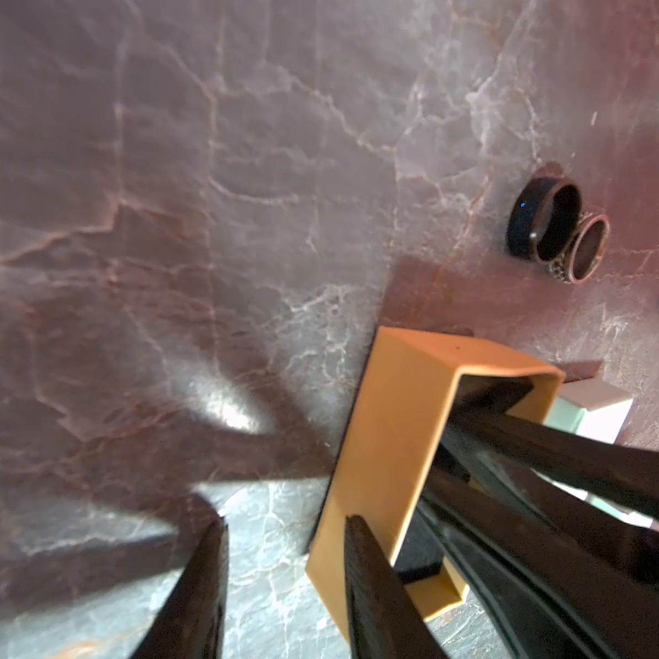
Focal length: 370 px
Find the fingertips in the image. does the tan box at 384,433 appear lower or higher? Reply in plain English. The tan box at 384,433 is higher in the image.
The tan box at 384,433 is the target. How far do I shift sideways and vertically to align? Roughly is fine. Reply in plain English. That's 24 millimetres right and 25 millimetres up.
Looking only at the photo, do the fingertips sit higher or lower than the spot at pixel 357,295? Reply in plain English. In the photo, the fingertips appear lower than the spot at pixel 357,295.
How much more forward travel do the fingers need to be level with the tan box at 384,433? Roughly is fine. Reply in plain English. Around 8 millimetres to go.
